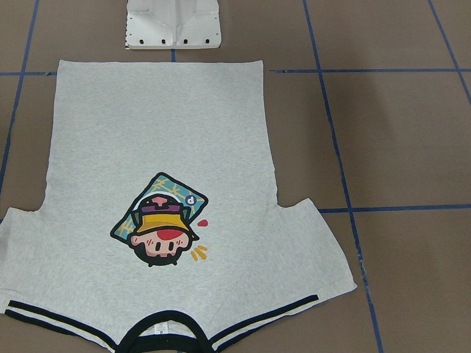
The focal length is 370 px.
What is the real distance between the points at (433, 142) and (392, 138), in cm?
10.7
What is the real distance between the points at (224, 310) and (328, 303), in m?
0.217
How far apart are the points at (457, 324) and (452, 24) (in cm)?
86.8
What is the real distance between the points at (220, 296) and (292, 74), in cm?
61.3
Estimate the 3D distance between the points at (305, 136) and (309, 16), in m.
0.420
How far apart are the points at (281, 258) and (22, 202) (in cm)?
58.6
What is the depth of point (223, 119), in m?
0.939
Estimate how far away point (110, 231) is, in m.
0.810
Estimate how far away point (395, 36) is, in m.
1.083
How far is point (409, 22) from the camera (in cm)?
112.1
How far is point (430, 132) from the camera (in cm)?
96.0
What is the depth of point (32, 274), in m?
0.761
